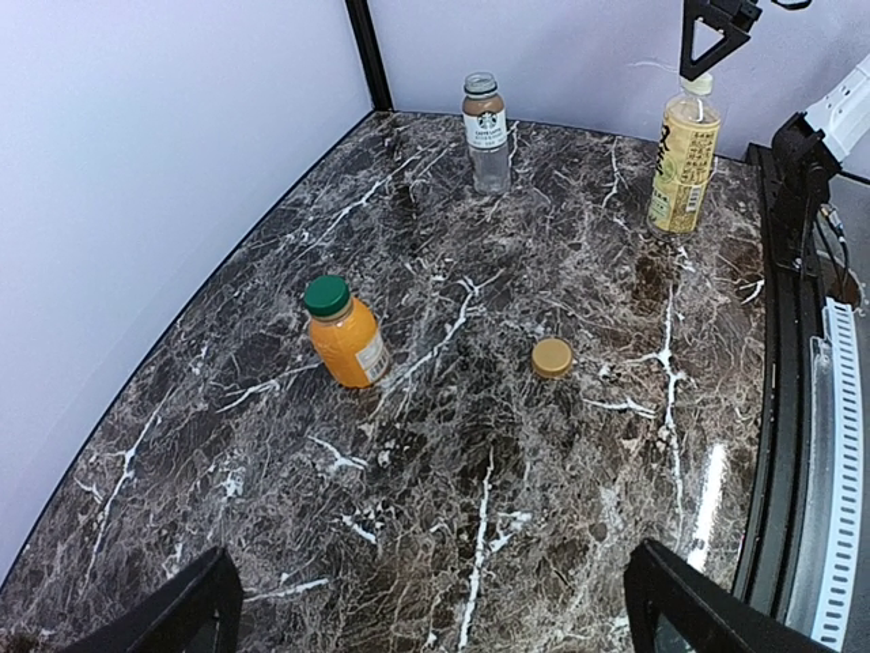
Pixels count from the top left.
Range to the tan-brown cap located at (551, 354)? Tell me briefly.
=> The depth at the tan-brown cap located at (551, 354) is 439mm.
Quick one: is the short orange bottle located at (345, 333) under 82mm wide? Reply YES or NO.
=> YES
